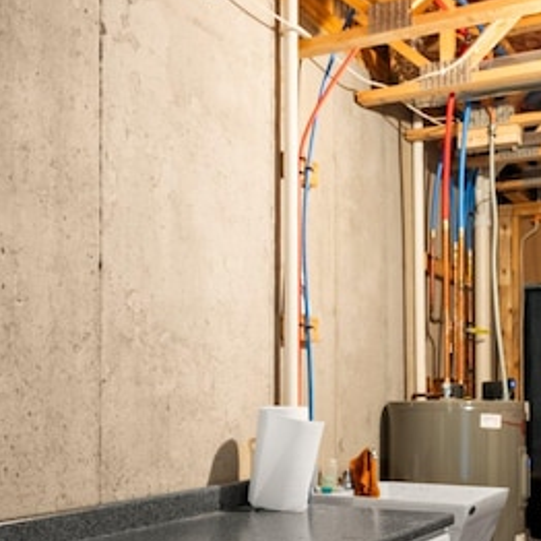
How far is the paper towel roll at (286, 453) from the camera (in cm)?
247.9
